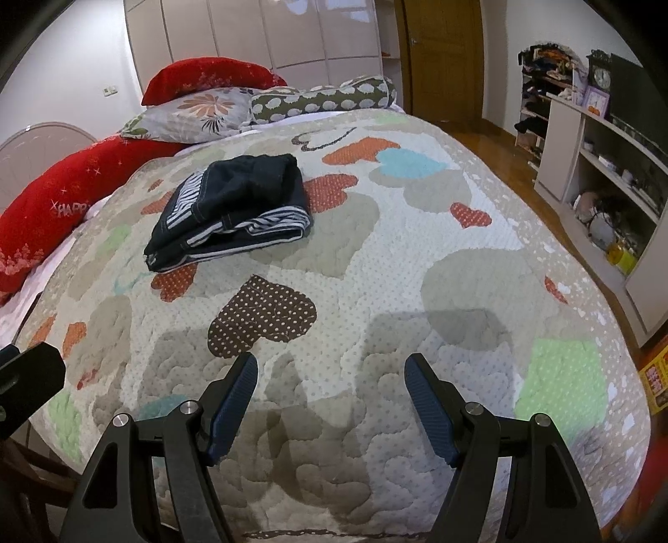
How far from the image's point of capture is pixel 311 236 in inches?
8.85

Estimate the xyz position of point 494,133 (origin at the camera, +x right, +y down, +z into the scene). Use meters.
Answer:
(1.760, -1.643, 1.940)

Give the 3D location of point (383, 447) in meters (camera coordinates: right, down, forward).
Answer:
(0.027, 0.080, 0.109)

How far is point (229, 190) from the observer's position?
0.194m

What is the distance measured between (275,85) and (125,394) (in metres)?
1.126

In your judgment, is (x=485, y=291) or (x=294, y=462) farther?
(x=485, y=291)

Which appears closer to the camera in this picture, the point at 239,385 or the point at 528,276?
the point at 239,385

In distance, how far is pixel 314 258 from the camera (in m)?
0.206

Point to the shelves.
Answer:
[602,169]

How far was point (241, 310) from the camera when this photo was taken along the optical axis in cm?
18.0

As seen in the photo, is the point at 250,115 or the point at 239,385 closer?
the point at 239,385

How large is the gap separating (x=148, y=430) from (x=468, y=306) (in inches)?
7.31

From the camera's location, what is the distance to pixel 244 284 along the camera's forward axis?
197 mm

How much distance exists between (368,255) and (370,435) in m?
0.132

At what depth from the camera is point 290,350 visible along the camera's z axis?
152mm

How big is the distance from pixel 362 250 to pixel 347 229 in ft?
0.104

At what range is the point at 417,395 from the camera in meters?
0.097

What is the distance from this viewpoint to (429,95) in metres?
1.974
